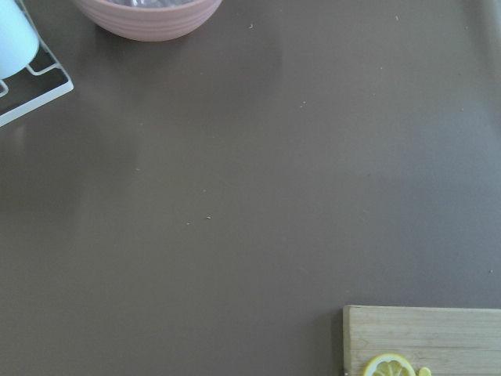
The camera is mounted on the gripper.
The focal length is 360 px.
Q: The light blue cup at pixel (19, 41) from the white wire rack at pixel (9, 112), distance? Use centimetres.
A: roughly 10.0 cm
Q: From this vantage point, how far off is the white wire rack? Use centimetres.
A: roughly 36.8 cm
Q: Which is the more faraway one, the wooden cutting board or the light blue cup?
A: the wooden cutting board
